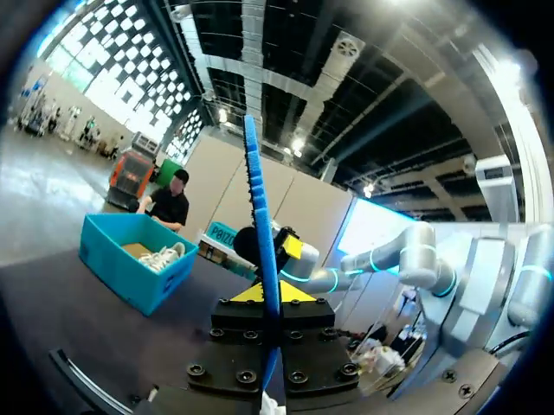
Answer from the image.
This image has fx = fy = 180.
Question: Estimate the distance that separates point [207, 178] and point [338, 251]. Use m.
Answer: 2.03 m

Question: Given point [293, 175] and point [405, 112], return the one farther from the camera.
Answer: point [405, 112]

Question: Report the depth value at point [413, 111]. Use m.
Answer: 3.10 m

